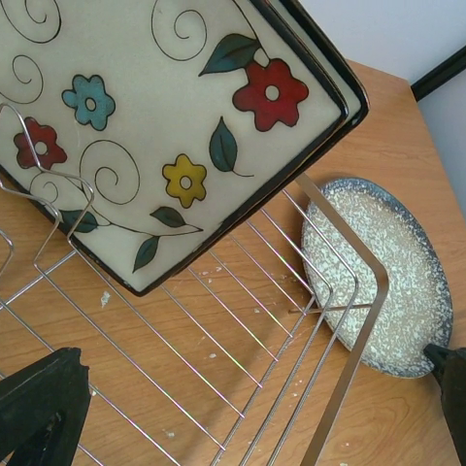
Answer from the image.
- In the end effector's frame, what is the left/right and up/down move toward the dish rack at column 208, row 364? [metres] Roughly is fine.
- Left by 0.05 metres and down by 0.18 metres
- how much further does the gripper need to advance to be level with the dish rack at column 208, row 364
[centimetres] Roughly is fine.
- 19 centimetres
